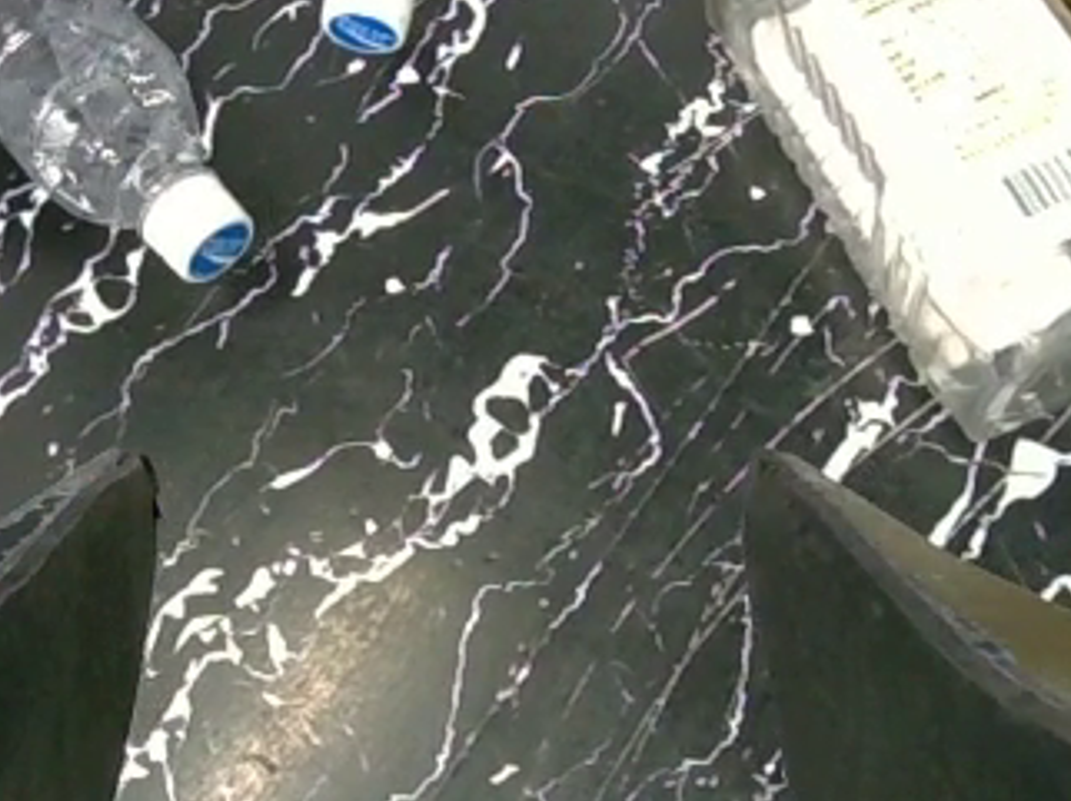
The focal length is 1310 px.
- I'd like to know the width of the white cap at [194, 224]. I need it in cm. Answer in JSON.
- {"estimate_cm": 3.5}
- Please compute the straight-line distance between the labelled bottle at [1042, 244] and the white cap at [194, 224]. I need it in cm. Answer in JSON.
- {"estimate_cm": 25.2}
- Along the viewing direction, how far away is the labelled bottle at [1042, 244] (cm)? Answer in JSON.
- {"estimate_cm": 32.4}
